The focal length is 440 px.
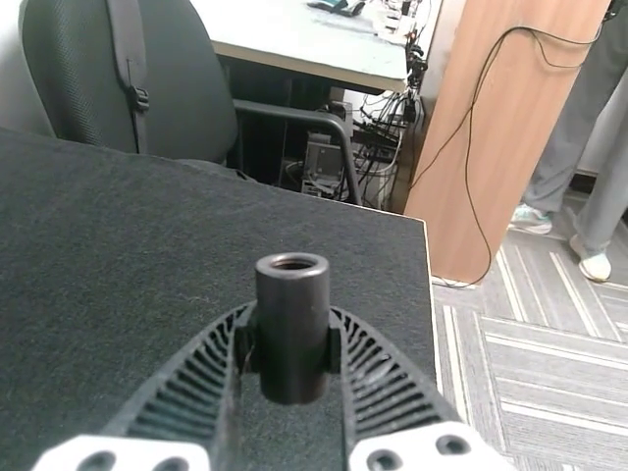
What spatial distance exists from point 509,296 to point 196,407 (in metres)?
1.415

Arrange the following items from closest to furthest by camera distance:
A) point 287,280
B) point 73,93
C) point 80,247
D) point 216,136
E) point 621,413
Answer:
point 287,280 → point 80,247 → point 73,93 → point 216,136 → point 621,413

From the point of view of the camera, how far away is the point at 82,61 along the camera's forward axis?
18.82 inches

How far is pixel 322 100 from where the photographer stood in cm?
115.9

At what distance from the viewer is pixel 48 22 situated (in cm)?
44.5

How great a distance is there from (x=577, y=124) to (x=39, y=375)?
1706mm

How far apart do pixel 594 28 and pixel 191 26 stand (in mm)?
826

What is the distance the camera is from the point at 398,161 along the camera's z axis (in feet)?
4.418

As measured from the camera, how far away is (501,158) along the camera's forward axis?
3.666ft

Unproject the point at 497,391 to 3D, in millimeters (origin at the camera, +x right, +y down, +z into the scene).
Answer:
(451, 385, 1066)

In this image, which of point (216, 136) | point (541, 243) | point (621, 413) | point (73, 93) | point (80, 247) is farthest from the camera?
point (541, 243)

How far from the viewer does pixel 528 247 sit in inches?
62.09

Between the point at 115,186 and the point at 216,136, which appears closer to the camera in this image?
the point at 115,186

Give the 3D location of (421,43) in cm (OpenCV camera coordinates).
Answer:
(31.0, -50.9, 123.0)

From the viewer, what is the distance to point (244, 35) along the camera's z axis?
33.26 inches

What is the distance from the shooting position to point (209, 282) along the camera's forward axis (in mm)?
297

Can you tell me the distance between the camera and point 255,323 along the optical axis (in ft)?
0.390

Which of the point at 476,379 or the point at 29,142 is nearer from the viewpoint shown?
the point at 29,142

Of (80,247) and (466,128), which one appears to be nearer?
(80,247)

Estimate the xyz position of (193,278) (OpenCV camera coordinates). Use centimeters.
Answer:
(-7.7, 3.3, 29.8)

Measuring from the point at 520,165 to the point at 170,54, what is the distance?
88.3 centimetres

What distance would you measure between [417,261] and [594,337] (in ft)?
3.958

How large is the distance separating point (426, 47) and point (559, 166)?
0.726 meters
